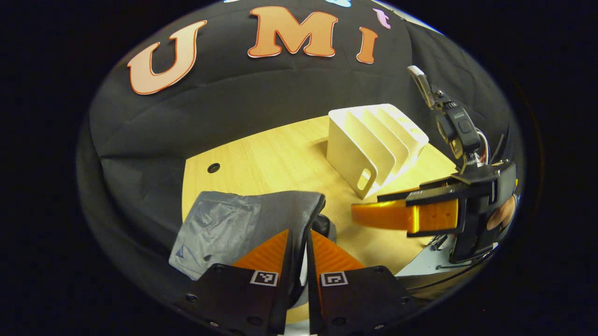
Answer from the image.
> Can you see whether the surface at (306, 102) or the surface at (197, 151) is farther from the camera?
surface at (306, 102)
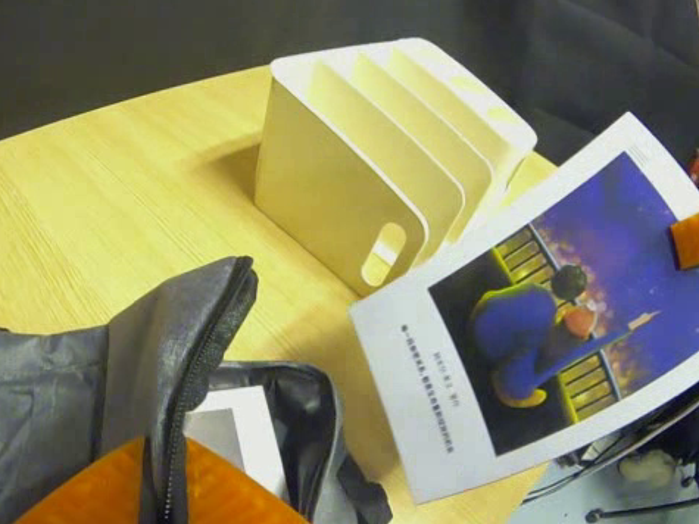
> Can you see whether the surface at (302, 437) or the surface at (296, 41) is farther from the camera?
surface at (296, 41)
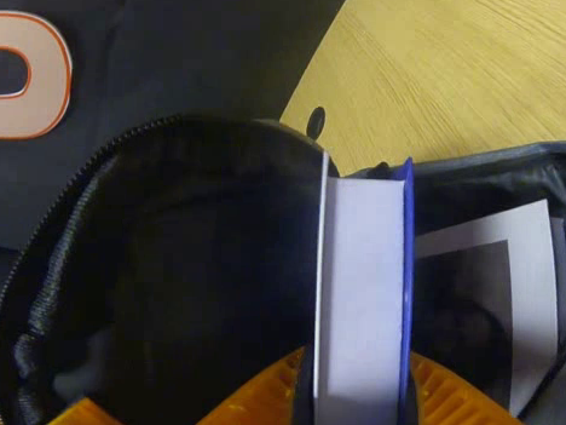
> Can you see whether the surface at (539, 131) or the surface at (486, 30) is farther from the camera?
surface at (486, 30)
